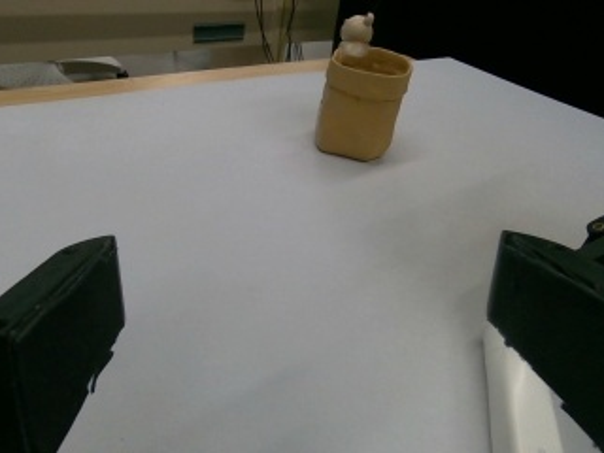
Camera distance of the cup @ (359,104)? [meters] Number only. 0.320
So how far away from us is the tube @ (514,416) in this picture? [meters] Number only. 0.169
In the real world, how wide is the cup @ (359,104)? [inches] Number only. 2.4
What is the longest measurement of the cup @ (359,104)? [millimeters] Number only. 100
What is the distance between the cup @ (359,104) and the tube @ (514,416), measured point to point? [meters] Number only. 0.232
